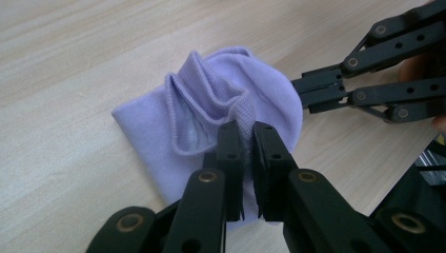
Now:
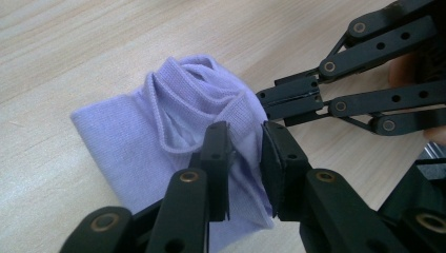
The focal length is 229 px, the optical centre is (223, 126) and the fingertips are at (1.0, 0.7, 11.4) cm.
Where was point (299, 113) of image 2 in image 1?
[324, 101]
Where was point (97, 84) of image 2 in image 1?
[147, 66]
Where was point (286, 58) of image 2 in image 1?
[309, 56]
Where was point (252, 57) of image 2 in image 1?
[280, 52]
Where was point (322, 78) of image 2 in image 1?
[345, 72]
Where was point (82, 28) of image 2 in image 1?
[136, 17]
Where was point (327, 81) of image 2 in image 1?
[348, 76]
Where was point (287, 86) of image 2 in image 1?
[313, 78]
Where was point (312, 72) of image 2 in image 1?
[336, 67]
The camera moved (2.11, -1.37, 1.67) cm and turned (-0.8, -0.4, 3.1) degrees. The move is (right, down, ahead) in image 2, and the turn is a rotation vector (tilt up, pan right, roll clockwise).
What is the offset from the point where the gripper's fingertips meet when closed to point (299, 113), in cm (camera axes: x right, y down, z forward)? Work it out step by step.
In image 1: (324, 101)
Lens distortion: small
Corrected for the turn = (324, 101) rotated by (0.8, 0.4, -3.1) degrees = (325, 92)
Disparity in x = 325 - 299 = 26 px
Pixels from centre = 325 - 223 = 102 px
Depth = (focal length * move right - pixels from centre * move ahead) / disparity = (229 * 2.11 - 102 * 1.67) / 26 = (483.19 - 170.34) / 26 = 312.85 / 26 = 12.0 cm
Right of the camera = (x - centre x) * depth / focal length = (299 - 223) * 12.0 / 229 = 4.0 cm
Down from the camera = (y - centre y) * depth / focal length = (113 - 126) * 12.0 / 229 = -0.7 cm
Offset = (right, down, depth) - fingertips = (4.0, -0.7, 12.0) - (1.0, 0.7, 11.4) = (3.0, -1.4, 0.6) cm
Between the fingers? maybe
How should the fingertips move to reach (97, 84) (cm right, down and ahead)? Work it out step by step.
In image 1: (147, 66)
Lens distortion: small
Corrected for the turn = (147, 66) rotated by (0.8, 0.4, -3.1) degrees = (145, 67)
Disparity in x = 145 - 97 = 48 px
Pixels from centre = 145 - 223 = -78 px
Depth = (focal length * move right - pixels from centre * move ahead) / disparity = (229 * 2.11 - (-78) * 1.67) / 48 = (483.19 - (-130.26)) / 48 = 613.45 / 48 = 12.8 cm
Right of the camera = (x - centre x) * depth / focal length = (97 - 223) * 12.8 / 229 = -7.0 cm
Down from the camera = (y - centre y) * depth / focal length = (84 - 126) * 12.8 / 229 = -2.3 cm
Offset = (right, down, depth) - fingertips = (-7.0, -2.3, 12.8) - (1.0, 0.7, 11.4) = (-8.0, -3.0, 1.4) cm
Between the fingers? no
